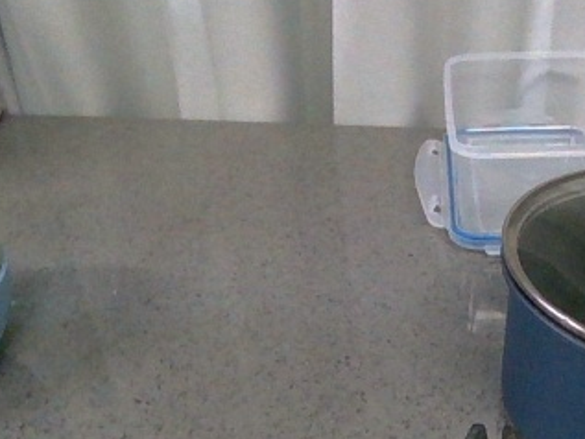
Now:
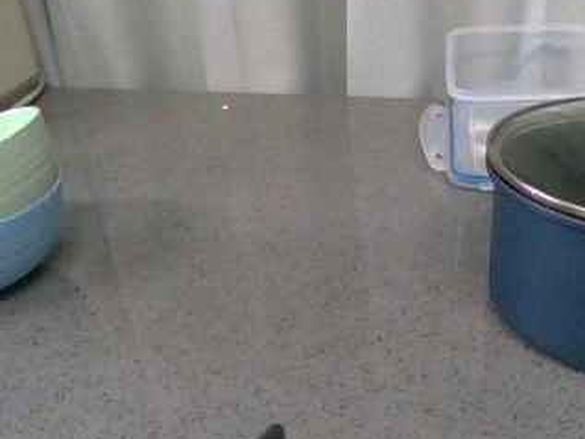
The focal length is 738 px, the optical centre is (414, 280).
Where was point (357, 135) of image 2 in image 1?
[346, 175]
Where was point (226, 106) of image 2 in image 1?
[201, 139]
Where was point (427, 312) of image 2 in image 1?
[431, 424]
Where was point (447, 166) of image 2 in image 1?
[447, 223]
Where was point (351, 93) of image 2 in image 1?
[339, 121]
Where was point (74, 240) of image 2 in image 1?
[28, 324]
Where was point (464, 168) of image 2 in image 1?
[467, 228]
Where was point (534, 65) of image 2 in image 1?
[538, 91]
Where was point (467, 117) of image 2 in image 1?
[471, 174]
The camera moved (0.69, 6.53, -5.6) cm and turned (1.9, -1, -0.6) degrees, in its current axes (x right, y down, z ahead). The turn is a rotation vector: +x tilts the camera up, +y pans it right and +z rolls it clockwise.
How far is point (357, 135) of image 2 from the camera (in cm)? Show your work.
In image 1: (346, 175)
Lens distortion: small
With the camera's turn undone = (346, 175) rotated by (-1.9, 1, 0.6) degrees = (360, 199)
Parallax in y = 199 − 135 = 64 px
Pixels from centre = 199 − 280 = -81 px
Depth = (focal length × move down − pixels from centre × move ahead) ÷ parallax = (738 × 6.53 − (-81) × (-5.6)) ÷ 64 = (4819.14 − 453.6) ÷ 64 = 4365.54 ÷ 64 = 68.2 cm
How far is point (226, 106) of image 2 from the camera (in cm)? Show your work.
In image 1: (201, 139)
Lens distortion: small
With the camera's turn undone = (201, 139) rotated by (-1.9, 1, 0.6) degrees = (217, 163)
Parallax in y = 163 − 106 = 57 px
Pixels from centre = 163 − 280 = -117 px
Depth = (focal length × move down − pixels from centre × move ahead) ÷ parallax = (738 × 6.53 − (-117) × (-5.6)) ÷ 57 = (4819.14 − 655.2) ÷ 57 = 4163.94 ÷ 57 = 73.1 cm
